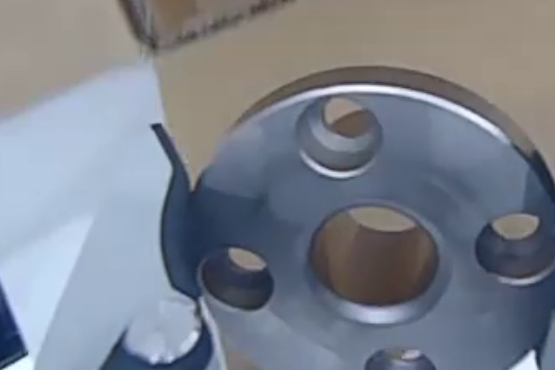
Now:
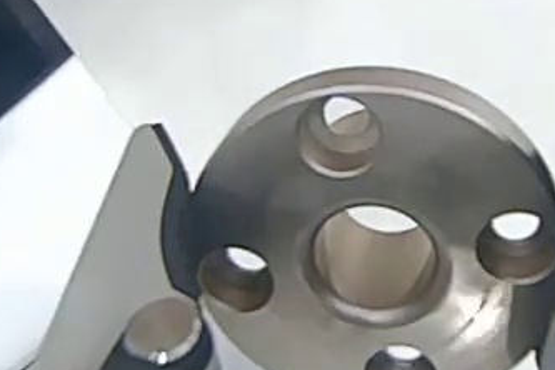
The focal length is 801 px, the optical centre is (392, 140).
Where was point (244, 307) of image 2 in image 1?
on the gripper
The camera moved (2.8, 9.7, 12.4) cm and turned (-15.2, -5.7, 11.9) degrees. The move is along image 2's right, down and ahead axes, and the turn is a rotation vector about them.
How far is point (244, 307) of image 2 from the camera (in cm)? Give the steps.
Match in image 1: it moves with the camera, so can't triangulate
Estimated depth: about 12.1 cm
